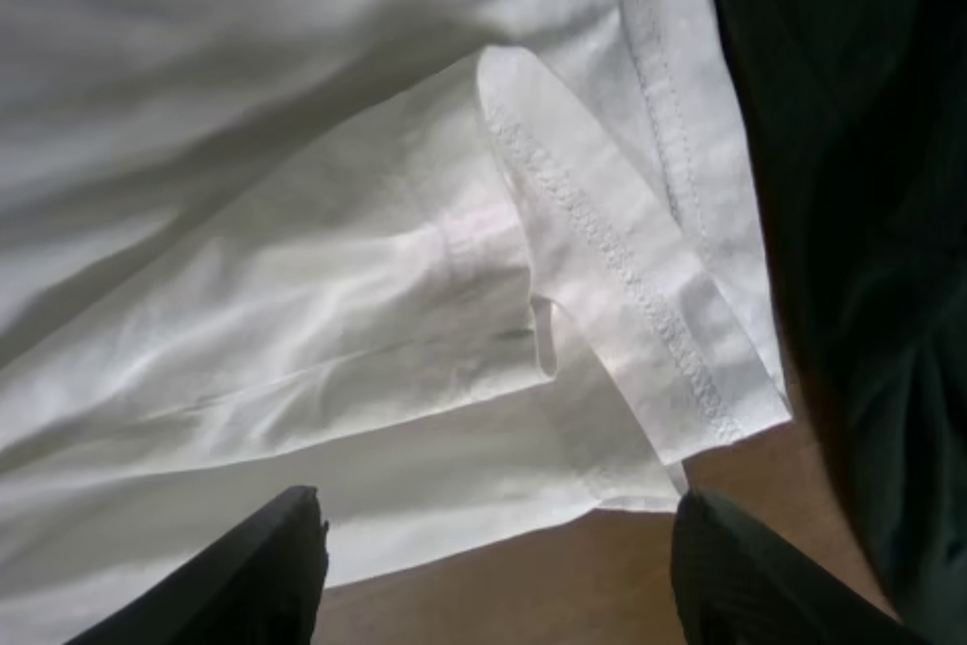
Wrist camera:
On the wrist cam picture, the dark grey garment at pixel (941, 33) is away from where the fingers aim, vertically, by 6.0 cm up.
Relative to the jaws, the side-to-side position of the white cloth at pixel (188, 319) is 9.4 cm left.
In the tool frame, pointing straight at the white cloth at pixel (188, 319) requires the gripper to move down.
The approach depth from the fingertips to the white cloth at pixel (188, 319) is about 10.4 cm.
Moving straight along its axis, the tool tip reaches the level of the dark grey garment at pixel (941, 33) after 7.6 cm.
